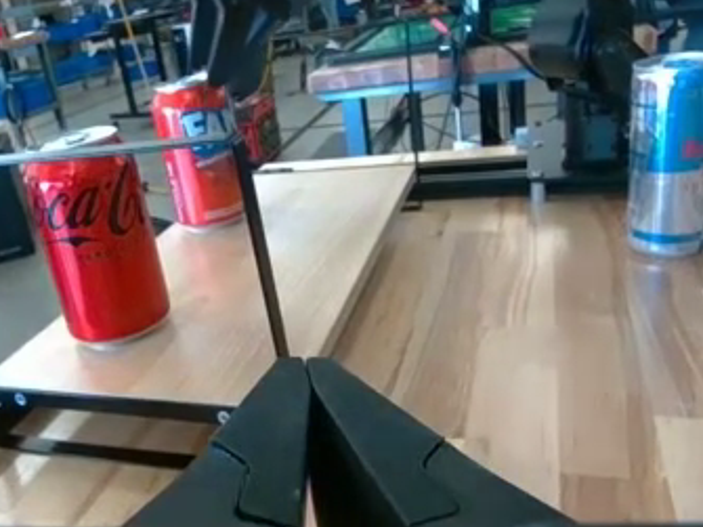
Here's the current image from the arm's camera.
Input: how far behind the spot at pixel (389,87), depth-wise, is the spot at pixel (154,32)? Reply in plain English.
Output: By about 273.1 cm.
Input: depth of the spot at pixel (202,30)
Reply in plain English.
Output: Maybe 54.8 cm.
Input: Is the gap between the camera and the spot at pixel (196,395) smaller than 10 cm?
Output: no
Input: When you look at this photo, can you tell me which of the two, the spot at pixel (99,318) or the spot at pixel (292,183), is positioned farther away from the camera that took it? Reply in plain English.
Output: The spot at pixel (292,183), I'd say.
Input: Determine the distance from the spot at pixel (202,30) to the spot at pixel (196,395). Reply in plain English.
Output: It's about 33.5 cm.
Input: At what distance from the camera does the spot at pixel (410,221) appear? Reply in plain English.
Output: Approximately 66.3 cm.
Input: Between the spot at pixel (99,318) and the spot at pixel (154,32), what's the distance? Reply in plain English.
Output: Somewhere around 458.3 cm.
